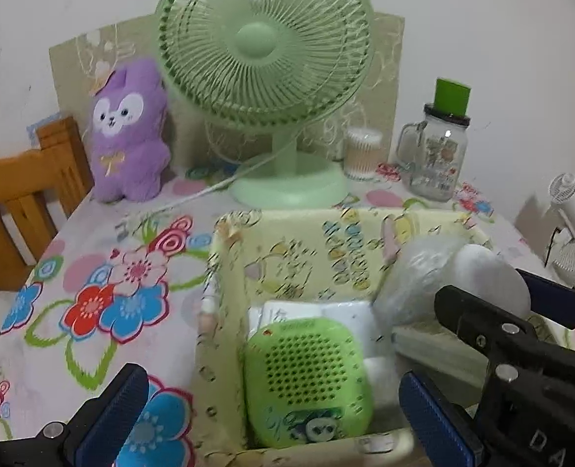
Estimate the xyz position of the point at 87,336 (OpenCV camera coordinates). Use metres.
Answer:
(-0.184, 0.088, 0.222)

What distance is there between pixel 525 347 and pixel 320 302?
7.26 inches

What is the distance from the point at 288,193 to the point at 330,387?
27.2 centimetres

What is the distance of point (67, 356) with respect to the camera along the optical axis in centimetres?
20.1

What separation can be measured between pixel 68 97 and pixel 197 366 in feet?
1.78

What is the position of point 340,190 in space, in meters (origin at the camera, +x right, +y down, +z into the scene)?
(0.073, -0.061, 0.414)

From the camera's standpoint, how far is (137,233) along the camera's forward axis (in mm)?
348

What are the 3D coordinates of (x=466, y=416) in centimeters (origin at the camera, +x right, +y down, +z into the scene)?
(5.3, 5.0, 6.4)

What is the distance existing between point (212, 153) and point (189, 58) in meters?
0.25

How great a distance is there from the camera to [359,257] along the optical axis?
222mm

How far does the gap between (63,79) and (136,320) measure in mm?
457

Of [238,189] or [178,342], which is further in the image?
[238,189]

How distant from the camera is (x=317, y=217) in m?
0.20

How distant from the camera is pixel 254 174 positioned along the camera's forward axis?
1.389 feet

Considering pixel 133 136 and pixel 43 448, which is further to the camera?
pixel 133 136

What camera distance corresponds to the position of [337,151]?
1.723ft

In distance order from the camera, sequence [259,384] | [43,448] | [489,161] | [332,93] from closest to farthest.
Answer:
[43,448]
[259,384]
[332,93]
[489,161]

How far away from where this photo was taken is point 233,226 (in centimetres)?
19.6

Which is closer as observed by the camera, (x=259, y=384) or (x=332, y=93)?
(x=259, y=384)

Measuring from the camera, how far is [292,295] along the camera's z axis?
23.4 cm

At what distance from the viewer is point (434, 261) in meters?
0.19

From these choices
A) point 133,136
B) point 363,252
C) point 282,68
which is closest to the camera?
point 363,252

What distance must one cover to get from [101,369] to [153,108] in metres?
0.35
